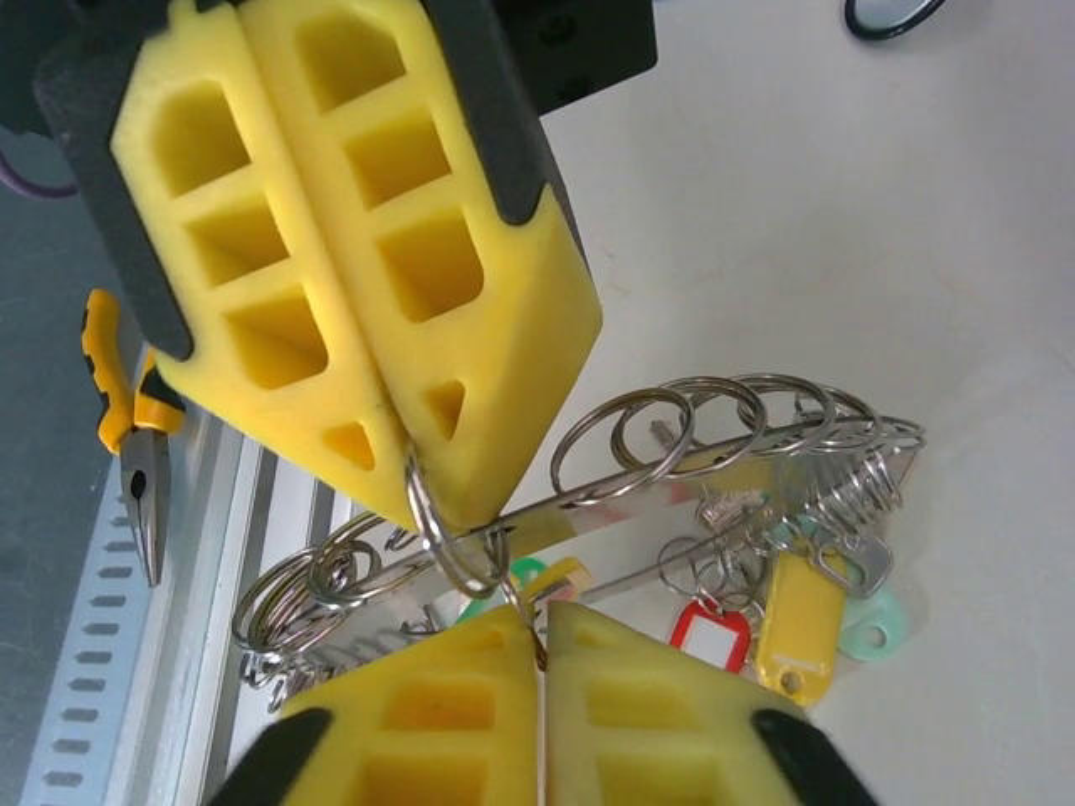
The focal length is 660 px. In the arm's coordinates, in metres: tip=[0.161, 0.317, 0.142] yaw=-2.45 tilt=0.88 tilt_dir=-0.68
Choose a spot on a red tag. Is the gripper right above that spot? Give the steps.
Red tag: at (711, 637)
Going straight down, the gripper lands at: (639, 660)
Offset right in the image: about 0.023 m
Offset up in the image: about 0.006 m
Image right, in the arm's axes = (cos(yaw), sin(yaw)) = (cos(-2.45), sin(-2.45)) = (-0.770, -0.638)
Image up, in the arm's axes = (-sin(yaw), cos(yaw)) = (0.638, -0.770)
Move = offset right * image right + offset up * image up = 0.023 * (-0.770, -0.638) + 0.006 * (0.638, -0.770) = (-0.014, -0.019) m
Target = tip + move = (0.161, 0.317) + (-0.014, -0.019) = (0.147, 0.298) m
Length of the move = sqrt((-0.014)^2 + (-0.019)^2) = 0.024 m
Lined up (within 0.02 m)? 0.024 >= 0.02, so no
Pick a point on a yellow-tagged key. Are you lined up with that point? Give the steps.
Yellow-tagged key: at (803, 612)
Going straight down, the gripper lands at: (639, 660)
Offset right in the image: about 0.049 m
Offset up in the image: about 0.012 m
Image right, in the arm's axes = (cos(yaw), sin(yaw)) = (cos(-2.45), sin(-2.45)) = (-0.770, -0.638)
Image up, in the arm's axes = (-sin(yaw), cos(yaw)) = (0.638, -0.770)
Move = offset right * image right + offset up * image up = 0.049 * (-0.770, -0.638) + 0.012 * (0.638, -0.770) = (-0.030, -0.041) m
Target = tip + move = (0.161, 0.317) + (-0.030, -0.041) = (0.131, 0.276) m
Length of the move = sqrt((-0.030)^2 + (-0.041)^2) = 0.051 m
Lined up (within 0.02 m)? 0.051 >= 0.02, so no
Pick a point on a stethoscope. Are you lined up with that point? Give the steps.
Stethoscope: at (870, 26)
Going straight down, the gripper lands at: (639, 660)
Offset right in the image: about 0.109 m
Offset up in the image: about 0.242 m
Image right, in the arm's axes = (cos(yaw), sin(yaw)) = (cos(-2.45), sin(-2.45)) = (-0.770, -0.638)
Image up, in the arm's axes = (-sin(yaw), cos(yaw)) = (0.638, -0.770)
Move = offset right * image right + offset up * image up = 0.109 * (-0.770, -0.638) + 0.242 * (0.638, -0.770) = (0.070, -0.256) m
Target = tip + move = (0.161, 0.317) + (0.070, -0.256) = (0.231, 0.061) m
Length of the move = sqrt(0.070^2 + (-0.256)^2) = 0.265 m
Lined up (within 0.02 m)? 0.265 >= 0.02, so no
